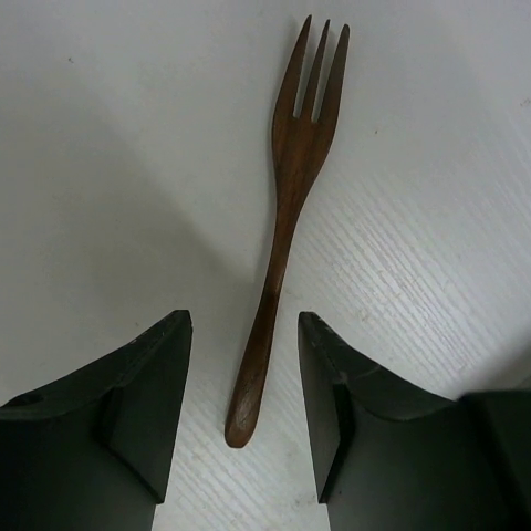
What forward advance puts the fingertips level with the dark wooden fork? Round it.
~0.03 meters
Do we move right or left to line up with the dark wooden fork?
right
